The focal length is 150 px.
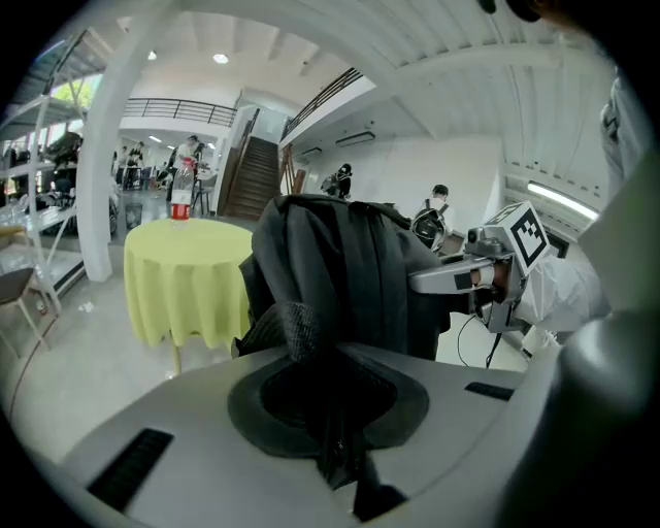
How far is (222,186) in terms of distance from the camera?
7.697ft

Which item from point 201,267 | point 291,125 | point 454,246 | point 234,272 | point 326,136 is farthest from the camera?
point 291,125

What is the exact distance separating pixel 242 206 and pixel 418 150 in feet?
11.740

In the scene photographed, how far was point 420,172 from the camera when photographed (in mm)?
2076

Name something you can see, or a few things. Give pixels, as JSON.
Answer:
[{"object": "bottle", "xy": [180, 196]}, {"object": "strap", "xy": [301, 332]}, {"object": "bag", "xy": [340, 273]}]

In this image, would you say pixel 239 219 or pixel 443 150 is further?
pixel 239 219

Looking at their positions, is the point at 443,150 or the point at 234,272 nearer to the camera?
the point at 234,272

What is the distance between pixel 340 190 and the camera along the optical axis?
271.2cm

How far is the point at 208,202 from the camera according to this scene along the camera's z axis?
8.669 ft

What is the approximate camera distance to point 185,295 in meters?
0.396

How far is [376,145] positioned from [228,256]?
146.98 inches

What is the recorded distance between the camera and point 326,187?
271.6 cm

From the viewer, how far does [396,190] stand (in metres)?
2.470

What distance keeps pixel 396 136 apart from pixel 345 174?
1.334m

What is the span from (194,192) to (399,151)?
4048 millimetres

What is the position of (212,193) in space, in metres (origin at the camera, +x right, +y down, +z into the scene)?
(-2.205, -1.363, 2.451)

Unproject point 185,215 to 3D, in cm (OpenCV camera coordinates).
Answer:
(-63.8, -22.0, 53.6)

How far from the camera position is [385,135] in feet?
8.382
